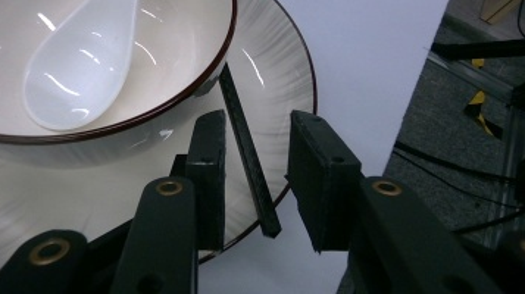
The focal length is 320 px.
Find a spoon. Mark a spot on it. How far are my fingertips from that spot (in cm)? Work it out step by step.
Where the fingertips would meet: pixel (255, 141), depth ≈ 11.2 cm
Spoon: pixel (78, 65), depth ≈ 13.8 cm
Forward = object depth − fingertip depth = 13.8 − 11.2 = 2.6 cm
Right of the fingertips ≈ -7.4 cm
Down from the fingertips ≈ -3.1 cm
Distance = √(forward² + right² + down²) = √(2.6² + (-7.4)² + (-3.1)²) = 8.4 cm
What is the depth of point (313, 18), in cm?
21.4
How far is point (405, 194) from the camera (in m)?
0.066
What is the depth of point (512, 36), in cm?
111.9
